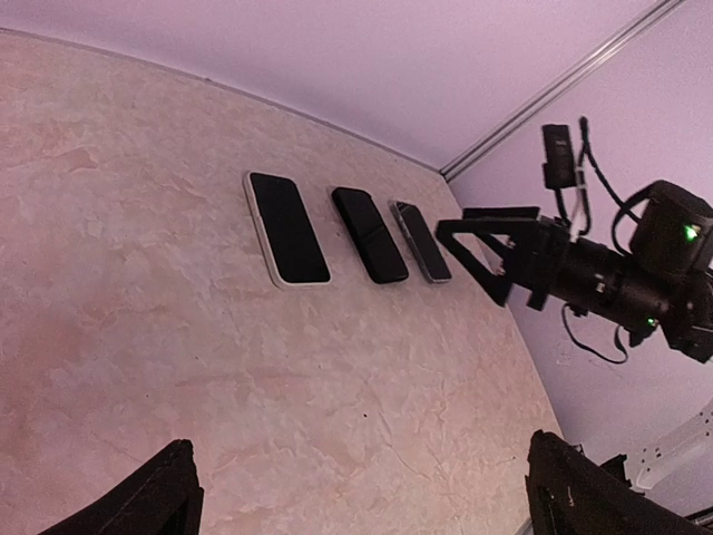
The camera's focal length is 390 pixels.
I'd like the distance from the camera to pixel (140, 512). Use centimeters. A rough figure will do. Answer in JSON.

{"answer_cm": 6}

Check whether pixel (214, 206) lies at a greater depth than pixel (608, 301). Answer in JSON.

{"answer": true}

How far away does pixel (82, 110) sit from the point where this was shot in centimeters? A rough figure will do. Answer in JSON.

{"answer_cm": 32}

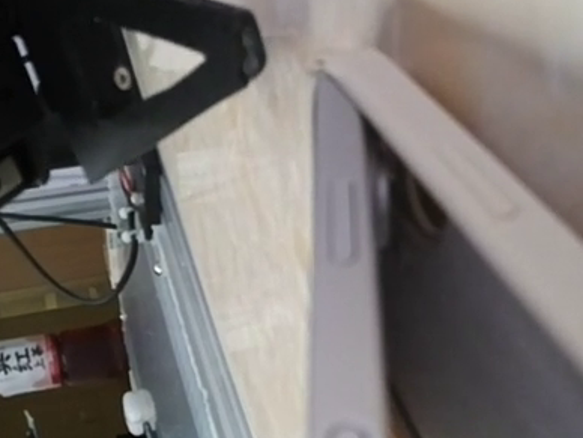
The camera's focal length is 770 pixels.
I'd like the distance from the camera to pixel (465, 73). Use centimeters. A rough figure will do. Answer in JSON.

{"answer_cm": 12}

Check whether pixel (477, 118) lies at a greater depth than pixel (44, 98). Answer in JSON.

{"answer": false}

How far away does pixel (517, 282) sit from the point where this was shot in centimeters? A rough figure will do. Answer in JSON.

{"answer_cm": 8}

